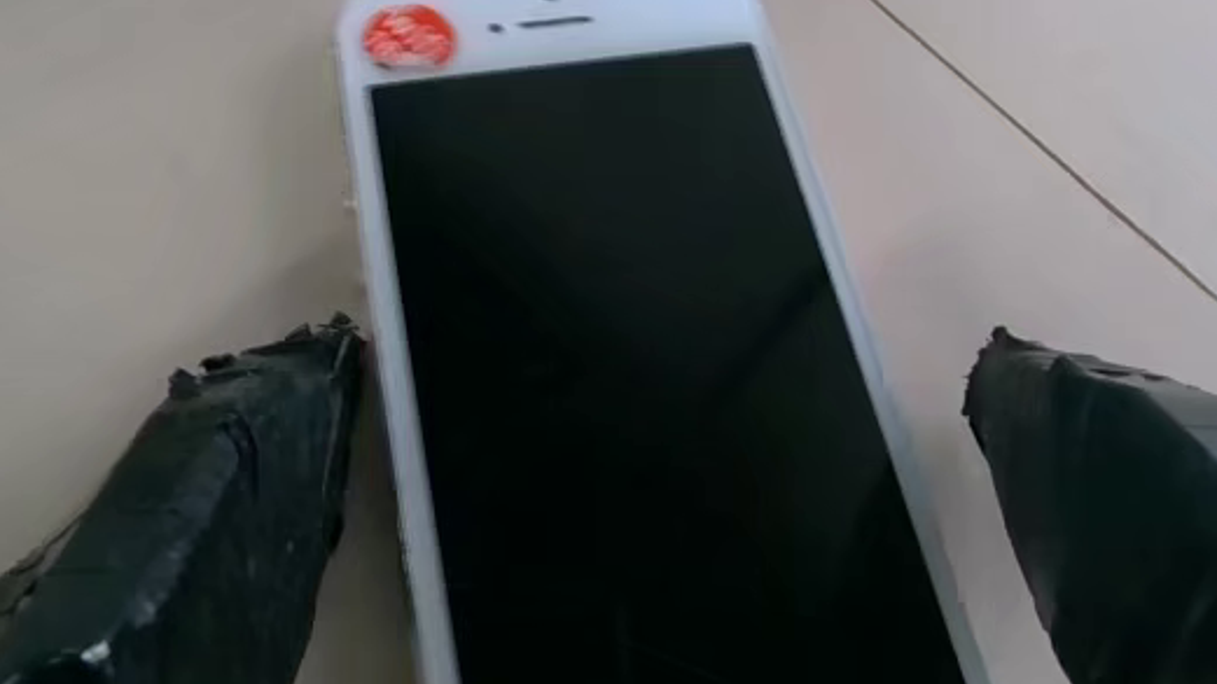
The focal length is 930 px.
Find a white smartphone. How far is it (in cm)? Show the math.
Position in the image: (631, 421)
Endpoints: (393, 465), (886, 397)
Span in the image = √((886 - 393)² + (465 - 397)²) = 498 px
Real span ≈ 5.3 cm
Distance = focal length · real span / span in the image = 930 · 5.3 / 498 = 9.9 cm
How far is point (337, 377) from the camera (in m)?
0.09
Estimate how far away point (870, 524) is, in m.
0.10
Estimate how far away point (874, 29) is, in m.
0.14
